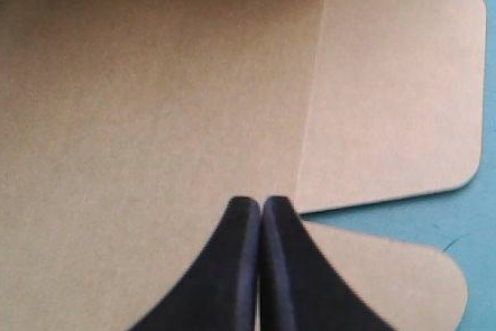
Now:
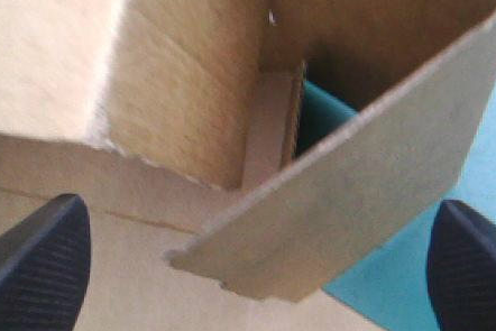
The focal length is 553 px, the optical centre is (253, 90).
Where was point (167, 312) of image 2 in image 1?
[217, 65]
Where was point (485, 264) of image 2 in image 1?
on the gripper
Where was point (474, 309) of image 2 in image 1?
on the gripper
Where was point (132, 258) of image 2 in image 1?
[184, 35]
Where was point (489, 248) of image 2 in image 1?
on the gripper
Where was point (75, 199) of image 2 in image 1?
on the gripper
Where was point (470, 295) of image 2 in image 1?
on the gripper
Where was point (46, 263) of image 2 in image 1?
on the gripper
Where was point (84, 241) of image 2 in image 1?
on the gripper
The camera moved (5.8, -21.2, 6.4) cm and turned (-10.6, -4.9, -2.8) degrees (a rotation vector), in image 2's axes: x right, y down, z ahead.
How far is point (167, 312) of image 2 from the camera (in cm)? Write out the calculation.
Match in image 1: (217, 65)
Lens distortion: small
Without the rotation = (217, 65) rotated by (10.6, 4.9, 2.8) degrees = (268, -40)
Disparity in y = -40 - 312 = -352 px
Pixels from centre = -40 - 90 = -130 px
Depth = (focal length · move down - pixels from centre · move ahead) / disparity = (553 · (-21.2) - (-130) · 6.4) / (-352) = (-11723.6 - (-832)) / (-352) = -10891.6 / (-352) = 30.9 cm
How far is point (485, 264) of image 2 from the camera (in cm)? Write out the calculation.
Match in image 1: it moves with the camera, so can't triangulate
Depth by eye ≈ 9.6 cm
